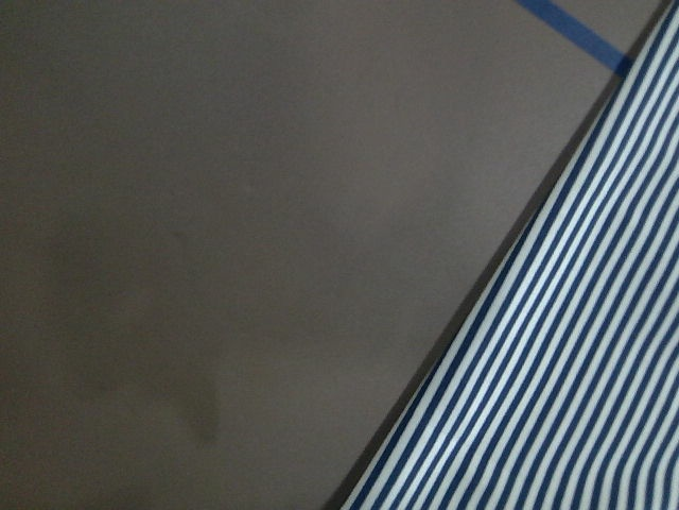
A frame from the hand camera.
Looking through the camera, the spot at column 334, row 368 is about 19.3 cm away.
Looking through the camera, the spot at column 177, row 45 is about 19.6 cm away.
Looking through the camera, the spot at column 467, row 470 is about 19.8 cm away.
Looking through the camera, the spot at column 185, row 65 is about 19.6 cm away.
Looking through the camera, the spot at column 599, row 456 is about 20.6 cm away.
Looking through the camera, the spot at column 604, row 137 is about 20.9 cm away.
